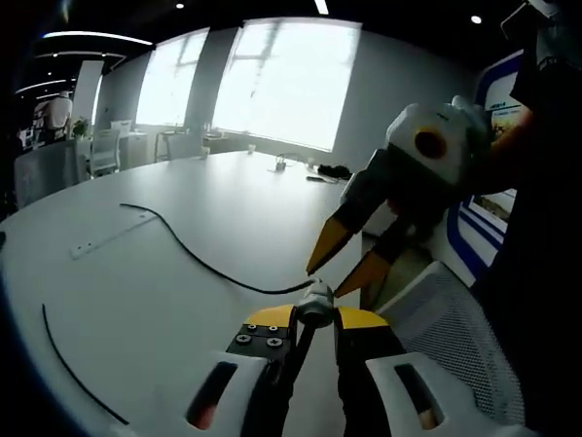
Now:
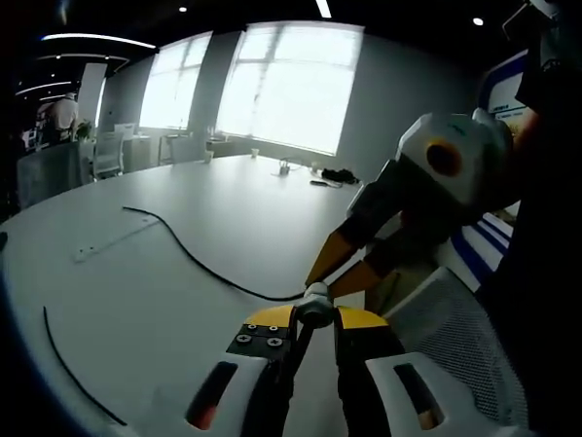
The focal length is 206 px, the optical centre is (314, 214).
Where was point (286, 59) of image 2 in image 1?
[283, 56]
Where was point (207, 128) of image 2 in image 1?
[204, 125]
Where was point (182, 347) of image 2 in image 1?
[180, 342]
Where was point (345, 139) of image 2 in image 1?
[342, 135]
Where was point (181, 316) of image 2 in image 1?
[178, 311]
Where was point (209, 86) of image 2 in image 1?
[206, 82]
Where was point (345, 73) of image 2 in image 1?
[341, 69]
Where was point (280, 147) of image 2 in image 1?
[277, 143]
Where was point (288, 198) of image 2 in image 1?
[284, 193]
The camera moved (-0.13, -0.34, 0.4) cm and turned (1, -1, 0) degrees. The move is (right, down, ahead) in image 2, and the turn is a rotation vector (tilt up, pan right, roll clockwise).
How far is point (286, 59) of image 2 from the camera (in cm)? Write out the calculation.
In image 1: (283, 56)
Lens distortion: too large to triangulate
Estimated depth ≈ 228.5 cm
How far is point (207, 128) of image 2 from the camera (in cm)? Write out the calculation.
In image 1: (204, 125)
Lens distortion: too large to triangulate
Estimated depth ≈ 278.0 cm
